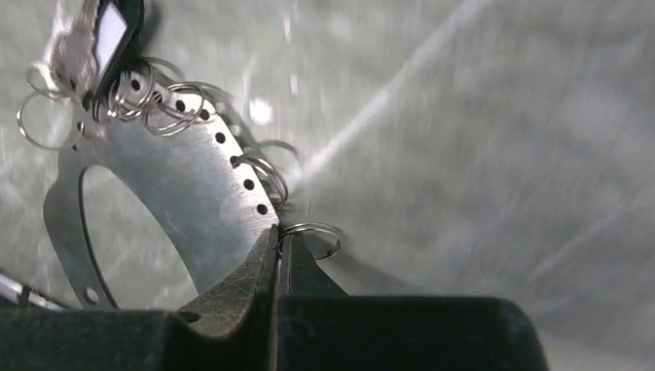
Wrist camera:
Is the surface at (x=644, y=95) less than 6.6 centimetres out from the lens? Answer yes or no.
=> No
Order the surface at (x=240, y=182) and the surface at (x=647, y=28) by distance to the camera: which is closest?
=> The surface at (x=647, y=28)
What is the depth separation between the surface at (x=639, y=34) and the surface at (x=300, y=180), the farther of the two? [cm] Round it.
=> 3 centimetres
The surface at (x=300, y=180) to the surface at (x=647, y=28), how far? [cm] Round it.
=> 11 centimetres
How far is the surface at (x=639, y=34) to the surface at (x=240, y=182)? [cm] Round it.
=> 13 centimetres
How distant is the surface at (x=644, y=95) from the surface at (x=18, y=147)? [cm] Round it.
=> 23 centimetres
